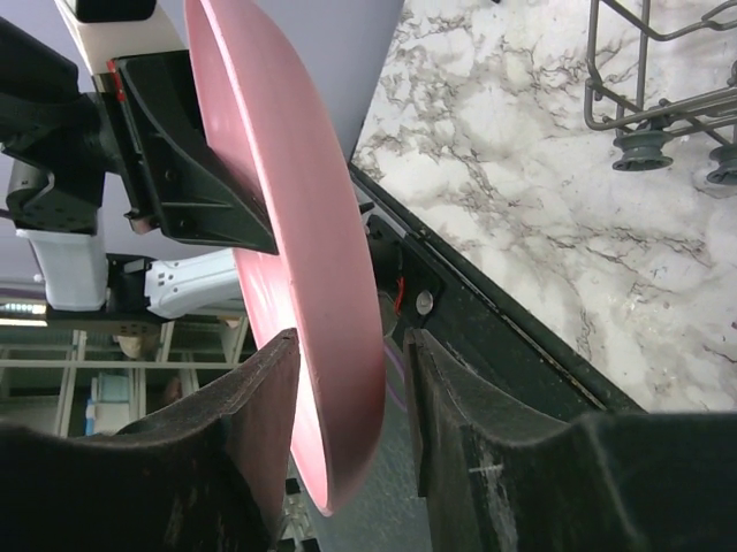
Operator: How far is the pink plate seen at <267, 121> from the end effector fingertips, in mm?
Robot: That's about 77mm.
